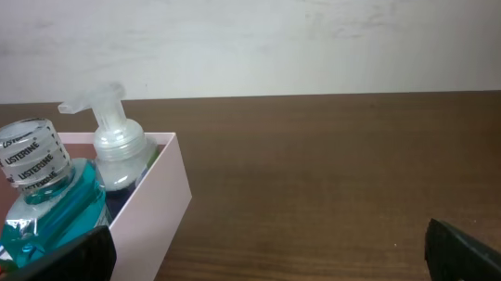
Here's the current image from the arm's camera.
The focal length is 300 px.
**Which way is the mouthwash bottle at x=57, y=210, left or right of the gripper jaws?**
left

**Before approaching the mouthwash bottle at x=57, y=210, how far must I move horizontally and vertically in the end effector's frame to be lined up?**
11.9 cm left and 4.4 cm down

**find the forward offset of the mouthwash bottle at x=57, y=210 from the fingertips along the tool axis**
approx. 6.9 cm

